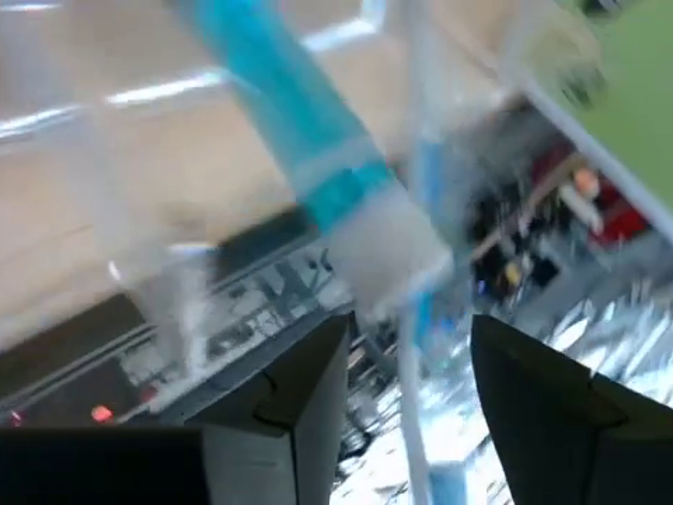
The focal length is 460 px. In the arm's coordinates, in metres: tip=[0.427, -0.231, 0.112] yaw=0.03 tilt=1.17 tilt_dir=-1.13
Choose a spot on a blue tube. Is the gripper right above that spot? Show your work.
Blue tube: pixel (309, 126)
Going straight down, the gripper lands at: (152, 60)
Gap right in the image ~ 0.014 m
Gap up in the image ~ 0.017 m, ignoring height (the point only appears below the landing spot because of the viewpoint)
Image right, in the arm's axes = (cos(yaw), sin(yaw)) = (cos(0.03), sin(0.03)) = (1.000, 0.030)
Image up, in the arm's axes = (-sin(yaw), cos(yaw)) = (-0.030, 1.000)
Move = gap right * image right + gap up * image up = 0.014 * (1.000, 0.030) + 0.017 * (-0.030, 1.000) = (0.013, 0.017) m
New position = tip + move = (0.427, -0.231) + (0.013, 0.017) = (0.440, -0.214) m
Distance to move = sqrt(0.013**2 + 0.017**2) = 0.021 m
Lined up (within 0.02 m)? 0.021 >= 0.02, so no
